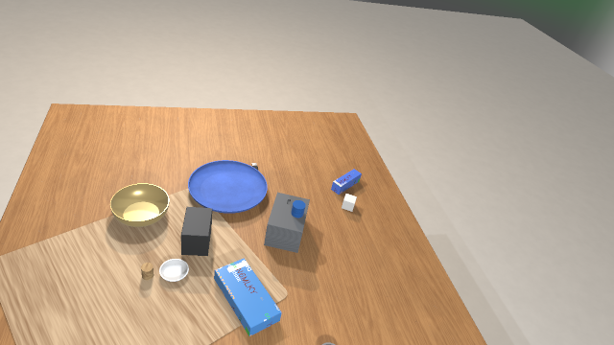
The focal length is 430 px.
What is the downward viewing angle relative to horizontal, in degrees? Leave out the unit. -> 38
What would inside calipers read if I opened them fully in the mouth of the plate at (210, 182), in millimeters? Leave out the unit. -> 180
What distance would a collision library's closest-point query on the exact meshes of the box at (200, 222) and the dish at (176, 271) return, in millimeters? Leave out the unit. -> 18
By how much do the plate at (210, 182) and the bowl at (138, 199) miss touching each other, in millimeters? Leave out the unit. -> 53
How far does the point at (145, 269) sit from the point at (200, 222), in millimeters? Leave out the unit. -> 134
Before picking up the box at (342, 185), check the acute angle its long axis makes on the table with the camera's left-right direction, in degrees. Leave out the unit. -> 47
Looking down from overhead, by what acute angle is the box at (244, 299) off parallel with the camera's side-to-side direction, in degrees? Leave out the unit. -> 55
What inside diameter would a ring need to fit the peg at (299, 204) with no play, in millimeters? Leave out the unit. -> 28
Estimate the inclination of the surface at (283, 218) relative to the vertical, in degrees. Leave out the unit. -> 90
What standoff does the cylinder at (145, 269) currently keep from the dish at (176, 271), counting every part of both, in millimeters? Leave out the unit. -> 11
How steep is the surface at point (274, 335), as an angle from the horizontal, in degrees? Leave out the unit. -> 0
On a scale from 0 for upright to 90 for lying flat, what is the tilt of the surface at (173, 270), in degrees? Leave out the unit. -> 89
